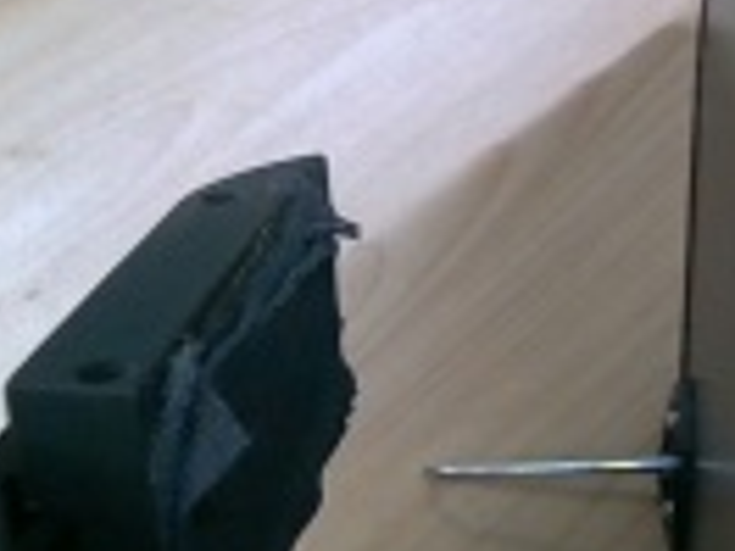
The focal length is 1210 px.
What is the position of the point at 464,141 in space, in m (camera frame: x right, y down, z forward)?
(0.030, -0.039, 0.358)

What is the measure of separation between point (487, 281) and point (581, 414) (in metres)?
0.048

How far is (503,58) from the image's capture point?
36.3 cm

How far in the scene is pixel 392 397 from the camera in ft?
1.131

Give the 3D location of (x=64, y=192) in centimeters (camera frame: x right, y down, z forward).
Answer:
(-7.8, -2.3, 34.2)

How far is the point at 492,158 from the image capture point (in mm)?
358

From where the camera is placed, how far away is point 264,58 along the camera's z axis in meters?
0.354

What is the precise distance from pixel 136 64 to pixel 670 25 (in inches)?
6.32

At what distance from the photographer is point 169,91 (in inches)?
13.77

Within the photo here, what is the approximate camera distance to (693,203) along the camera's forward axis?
1.154ft

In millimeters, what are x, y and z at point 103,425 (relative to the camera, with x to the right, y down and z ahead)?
(-15, 9, 76)

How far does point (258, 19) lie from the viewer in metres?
0.356

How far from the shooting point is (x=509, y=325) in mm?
352

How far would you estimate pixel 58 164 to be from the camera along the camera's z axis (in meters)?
0.344

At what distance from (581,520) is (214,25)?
0.176 metres

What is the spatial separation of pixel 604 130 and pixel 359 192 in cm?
7.7
